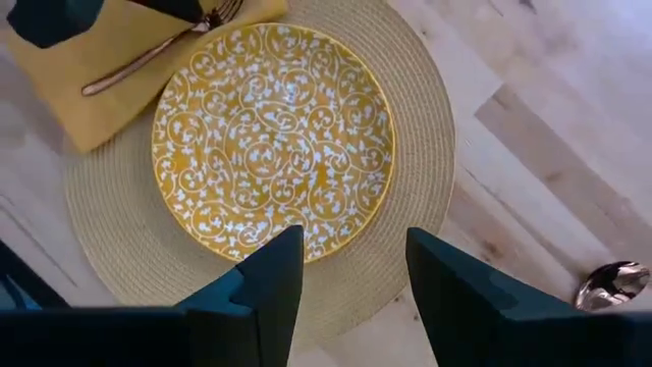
For someone behind the camera facing the same way, is the spoon at (611, 285) on their left-hand side?
No.
Does a rightward nudge carry the spoon at (611, 285) toward the centre or away from the centre of the image?
Away from the centre.
